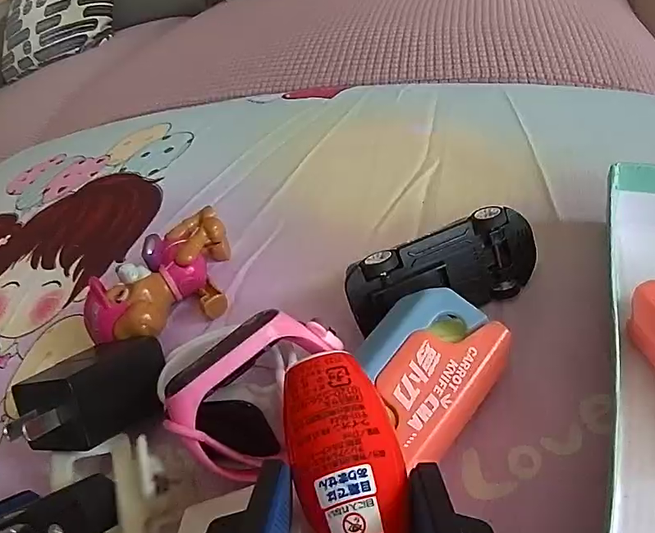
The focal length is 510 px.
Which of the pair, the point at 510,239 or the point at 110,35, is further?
the point at 110,35

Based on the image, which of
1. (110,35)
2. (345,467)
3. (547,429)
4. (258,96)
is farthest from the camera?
(110,35)

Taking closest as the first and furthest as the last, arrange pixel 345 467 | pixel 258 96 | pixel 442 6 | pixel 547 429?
pixel 345 467
pixel 547 429
pixel 258 96
pixel 442 6

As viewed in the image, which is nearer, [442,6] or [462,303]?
[462,303]

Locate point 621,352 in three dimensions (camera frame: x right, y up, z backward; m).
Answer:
(0.100, -0.026, -0.149)

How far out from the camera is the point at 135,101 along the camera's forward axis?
0.515 meters

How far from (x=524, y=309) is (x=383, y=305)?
55 mm

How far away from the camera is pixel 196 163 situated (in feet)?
1.063

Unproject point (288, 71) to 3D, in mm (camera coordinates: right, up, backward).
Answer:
(-36, 180, -439)

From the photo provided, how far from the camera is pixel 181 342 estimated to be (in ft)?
0.703

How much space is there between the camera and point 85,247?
291 mm

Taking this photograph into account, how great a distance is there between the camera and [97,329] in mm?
199

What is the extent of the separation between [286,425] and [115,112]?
1.643 feet

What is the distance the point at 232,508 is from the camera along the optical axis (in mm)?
129

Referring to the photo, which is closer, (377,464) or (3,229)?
(377,464)

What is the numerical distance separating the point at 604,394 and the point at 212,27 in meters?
0.669

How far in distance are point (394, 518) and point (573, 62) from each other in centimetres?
38.1

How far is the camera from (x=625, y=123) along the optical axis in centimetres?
25.1

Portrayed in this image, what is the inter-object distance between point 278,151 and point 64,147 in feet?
0.927

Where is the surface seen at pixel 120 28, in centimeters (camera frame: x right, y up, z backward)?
(-46.7, 55.8, -99.6)

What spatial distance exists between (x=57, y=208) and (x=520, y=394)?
340 mm

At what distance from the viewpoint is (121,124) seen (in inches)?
17.85

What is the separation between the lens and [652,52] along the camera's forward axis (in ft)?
1.217
